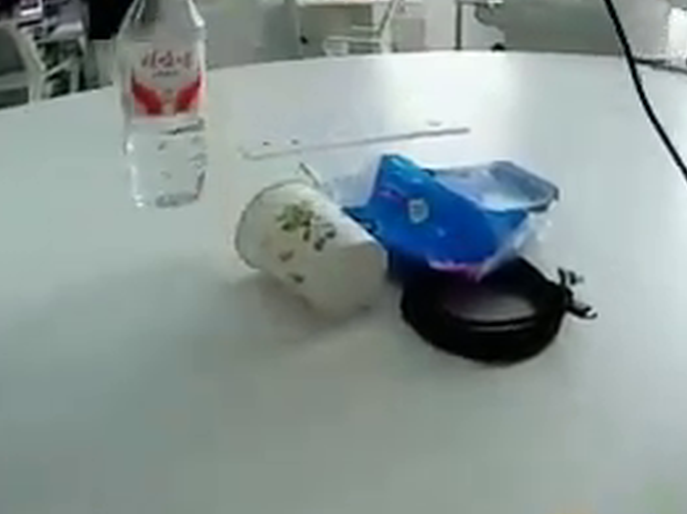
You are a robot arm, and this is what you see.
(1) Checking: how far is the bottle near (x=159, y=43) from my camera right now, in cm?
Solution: 32.2 cm
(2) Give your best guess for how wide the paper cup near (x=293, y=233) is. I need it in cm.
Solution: 5.9 cm
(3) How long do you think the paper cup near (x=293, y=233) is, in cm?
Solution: 10.2 cm
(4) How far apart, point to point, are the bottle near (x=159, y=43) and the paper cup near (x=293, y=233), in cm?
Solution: 15.1 cm
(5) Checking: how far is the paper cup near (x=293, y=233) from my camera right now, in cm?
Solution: 33.8 cm
